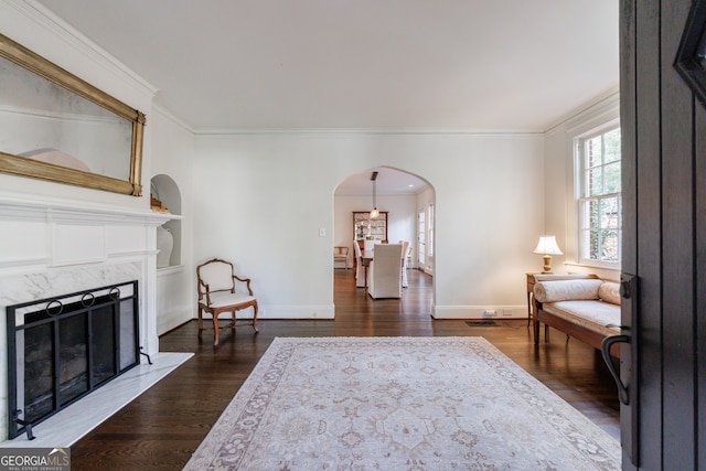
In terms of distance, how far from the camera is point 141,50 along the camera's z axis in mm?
2373

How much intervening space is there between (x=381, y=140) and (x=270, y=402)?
10.9ft

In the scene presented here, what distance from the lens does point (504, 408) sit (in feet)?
6.75

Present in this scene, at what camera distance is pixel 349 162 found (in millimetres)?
4129

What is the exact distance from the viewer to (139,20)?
2.05 meters

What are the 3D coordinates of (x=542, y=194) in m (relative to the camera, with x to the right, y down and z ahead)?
(2.60, -0.56, 4.14)

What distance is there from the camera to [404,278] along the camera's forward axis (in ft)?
22.5

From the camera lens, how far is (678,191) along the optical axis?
53 centimetres

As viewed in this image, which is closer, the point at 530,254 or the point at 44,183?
the point at 44,183

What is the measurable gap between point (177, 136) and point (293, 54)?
2150 millimetres

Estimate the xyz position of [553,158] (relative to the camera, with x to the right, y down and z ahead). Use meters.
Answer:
(2.64, -1.02, 3.96)

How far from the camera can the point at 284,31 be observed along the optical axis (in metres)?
2.17

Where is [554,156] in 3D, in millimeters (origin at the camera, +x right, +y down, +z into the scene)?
(2638, -1041, 3941)

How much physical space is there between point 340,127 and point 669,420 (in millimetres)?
3986

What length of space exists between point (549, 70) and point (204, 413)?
12.8 ft

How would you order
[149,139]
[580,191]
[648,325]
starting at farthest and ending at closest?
[580,191] > [149,139] > [648,325]

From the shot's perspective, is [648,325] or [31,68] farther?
[31,68]

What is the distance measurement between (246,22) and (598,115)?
140 inches

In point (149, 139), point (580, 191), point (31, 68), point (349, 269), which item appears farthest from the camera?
point (349, 269)

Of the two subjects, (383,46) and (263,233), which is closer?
(383,46)

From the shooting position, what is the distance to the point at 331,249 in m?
4.11

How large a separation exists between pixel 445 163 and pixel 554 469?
11.2ft

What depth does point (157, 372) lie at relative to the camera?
2.58m
